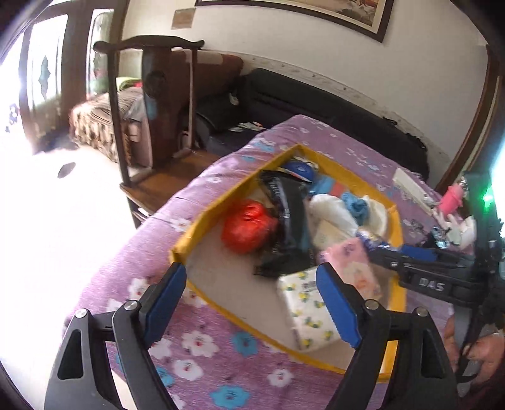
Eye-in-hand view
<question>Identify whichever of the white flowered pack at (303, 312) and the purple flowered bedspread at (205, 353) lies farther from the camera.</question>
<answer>The white flowered pack</answer>
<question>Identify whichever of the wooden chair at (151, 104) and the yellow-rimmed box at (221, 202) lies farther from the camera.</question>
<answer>The wooden chair</answer>
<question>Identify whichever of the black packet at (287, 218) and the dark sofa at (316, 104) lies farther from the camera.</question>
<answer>The dark sofa</answer>
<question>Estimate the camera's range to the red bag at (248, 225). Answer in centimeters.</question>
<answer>18.4cm</answer>
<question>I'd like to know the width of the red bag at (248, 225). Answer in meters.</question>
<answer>0.056m</answer>
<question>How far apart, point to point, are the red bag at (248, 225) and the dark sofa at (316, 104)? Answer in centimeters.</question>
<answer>156.0cm</answer>
